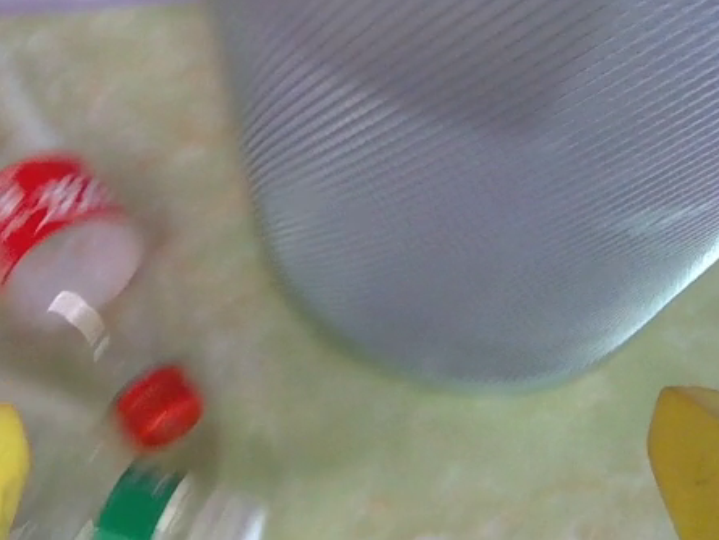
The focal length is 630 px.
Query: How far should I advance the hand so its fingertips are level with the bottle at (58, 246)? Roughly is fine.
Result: 6 in.
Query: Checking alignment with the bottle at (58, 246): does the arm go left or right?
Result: Left.
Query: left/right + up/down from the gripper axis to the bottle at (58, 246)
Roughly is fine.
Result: 4 in to the left, 2 in down.
